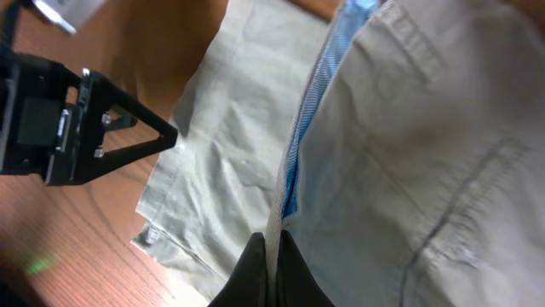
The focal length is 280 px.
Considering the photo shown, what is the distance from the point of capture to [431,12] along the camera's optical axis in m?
0.213

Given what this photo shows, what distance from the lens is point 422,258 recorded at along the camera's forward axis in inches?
8.55

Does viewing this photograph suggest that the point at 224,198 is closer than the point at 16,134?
No

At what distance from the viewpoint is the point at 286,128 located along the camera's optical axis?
24.1cm

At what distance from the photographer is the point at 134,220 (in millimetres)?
278

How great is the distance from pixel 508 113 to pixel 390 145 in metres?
0.088

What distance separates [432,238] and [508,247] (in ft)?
0.176

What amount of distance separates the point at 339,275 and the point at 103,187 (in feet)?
0.809

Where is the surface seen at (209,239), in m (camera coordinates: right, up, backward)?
(-0.056, -0.081, -0.256)

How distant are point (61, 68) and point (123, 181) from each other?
14.4 centimetres

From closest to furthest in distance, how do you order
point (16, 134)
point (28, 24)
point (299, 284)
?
point (299, 284) < point (16, 134) < point (28, 24)

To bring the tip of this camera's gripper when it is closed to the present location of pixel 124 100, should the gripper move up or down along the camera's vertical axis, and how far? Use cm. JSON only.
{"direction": "up", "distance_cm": 6.8}

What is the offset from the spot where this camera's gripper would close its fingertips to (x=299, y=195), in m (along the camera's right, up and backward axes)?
(0.025, -0.002, -0.143)

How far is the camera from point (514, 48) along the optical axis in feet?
0.672

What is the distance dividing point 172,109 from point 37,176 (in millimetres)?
184

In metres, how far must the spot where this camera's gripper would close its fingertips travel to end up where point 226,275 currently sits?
0.179

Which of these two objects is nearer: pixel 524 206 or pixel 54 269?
pixel 524 206

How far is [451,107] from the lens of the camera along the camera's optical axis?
21.6cm

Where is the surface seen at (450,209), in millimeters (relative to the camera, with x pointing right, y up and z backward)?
(142, -45, -215)

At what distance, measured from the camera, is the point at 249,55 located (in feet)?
0.807

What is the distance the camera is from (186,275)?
0.871 ft

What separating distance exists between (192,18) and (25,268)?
335 millimetres

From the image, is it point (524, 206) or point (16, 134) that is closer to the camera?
point (16, 134)

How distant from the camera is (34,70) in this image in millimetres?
147

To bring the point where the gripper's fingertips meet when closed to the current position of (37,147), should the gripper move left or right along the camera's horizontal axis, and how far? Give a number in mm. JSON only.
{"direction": "left", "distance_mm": 133}

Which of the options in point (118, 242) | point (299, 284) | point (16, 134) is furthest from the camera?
point (118, 242)

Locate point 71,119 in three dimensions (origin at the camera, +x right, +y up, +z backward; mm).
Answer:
(-112, 18, -155)
